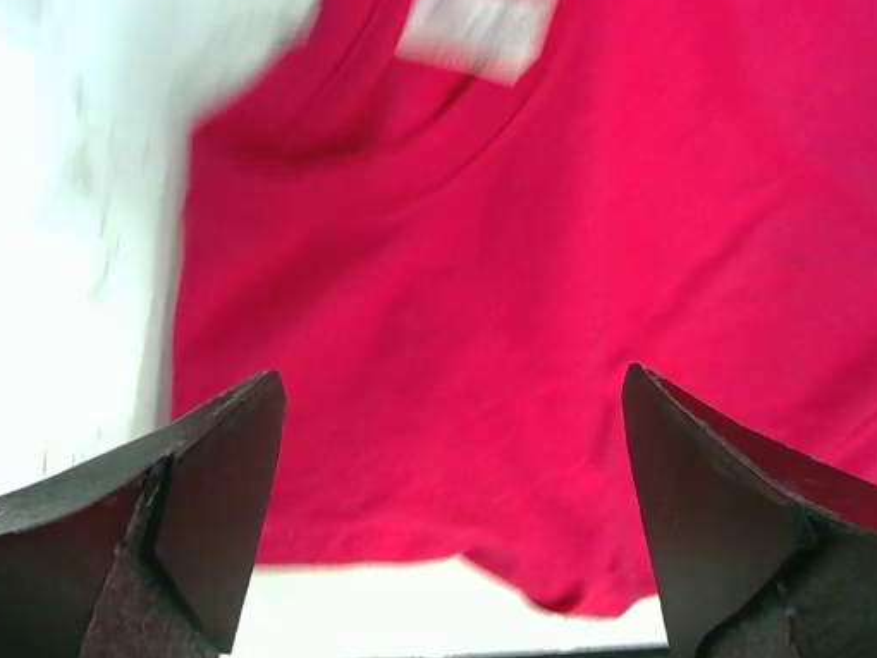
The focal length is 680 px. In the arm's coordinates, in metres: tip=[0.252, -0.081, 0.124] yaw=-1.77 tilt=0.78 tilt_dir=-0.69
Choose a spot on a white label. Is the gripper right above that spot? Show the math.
White label: at (478, 18)
Spot straight below the gripper: (337, 307)
Gap right in the image ≈ 0.050 m
Gap up in the image ≈ 0.097 m
Image right, in the arm's axes = (cos(yaw), sin(yaw)) = (cos(-1.77), sin(-1.77)) = (-0.198, -0.980)
Image up, in the arm's axes = (-sin(yaw), cos(yaw)) = (0.980, -0.198)
Move = gap right * image right + gap up * image up = 0.050 * (-0.198, -0.980) + 0.097 * (0.980, -0.198) = (0.085, -0.068) m
New position = tip + move = (0.252, -0.081) + (0.085, -0.068) = (0.337, -0.149) m
Distance to move = sqrt(0.085^2 + (-0.068)^2) = 0.109 m
Lined up (within 0.02 m)? 0.109 >= 0.02, so no
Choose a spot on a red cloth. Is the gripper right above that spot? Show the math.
Red cloth: at (731, 191)
Spot straight below the gripper: (337, 307)
Gap right in the image ≈ 0.183 m
Gap up in the image ≈ 0.036 m
Image right, in the arm's axes = (cos(yaw), sin(yaw)) = (cos(-1.77), sin(-1.77)) = (-0.198, -0.980)
Image up, in the arm's axes = (-sin(yaw), cos(yaw)) = (0.980, -0.198)
Move = gap right * image right + gap up * image up = 0.183 * (-0.198, -0.980) + 0.036 * (0.980, -0.198) = (-0.001, -0.186) m
New position = tip + move = (0.252, -0.081) + (-0.001, -0.186) = (0.251, -0.267) m
Distance to move = sqrt((-0.001)^2 + (-0.186)^2) = 0.186 m
Lined up (within 0.02 m)? 0.186 >= 0.02, so no
